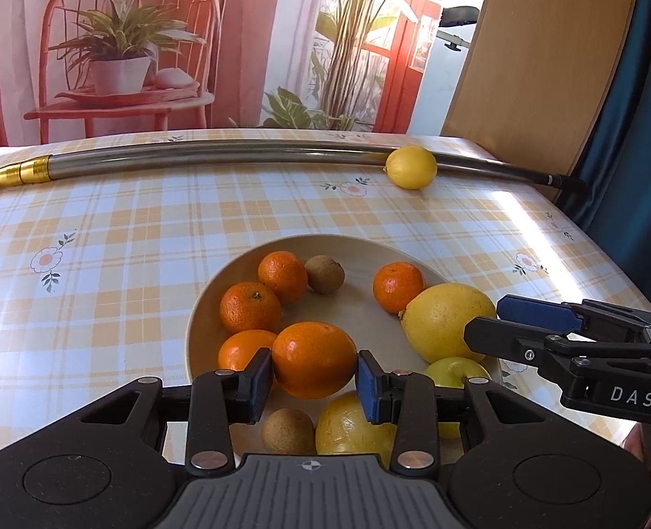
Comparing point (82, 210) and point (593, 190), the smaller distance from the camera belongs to point (82, 210).
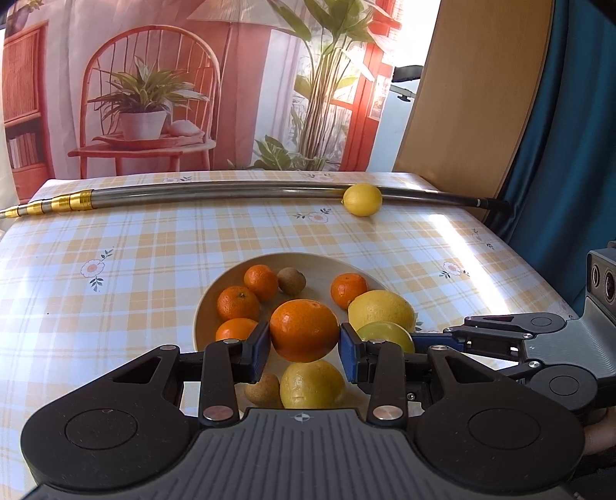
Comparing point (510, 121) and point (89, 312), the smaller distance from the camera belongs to point (89, 312).
